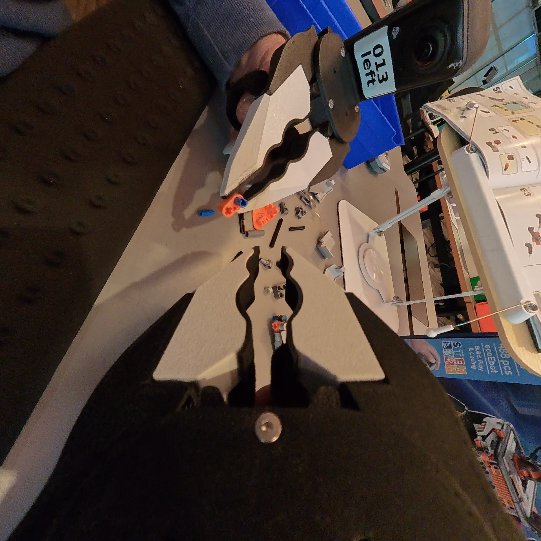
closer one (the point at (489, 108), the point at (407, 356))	the point at (407, 356)
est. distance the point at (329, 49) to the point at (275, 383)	27.1cm
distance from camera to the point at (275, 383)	21.3cm
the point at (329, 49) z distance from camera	16.0cm
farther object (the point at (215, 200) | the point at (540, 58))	the point at (540, 58)
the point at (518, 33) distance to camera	445.5cm
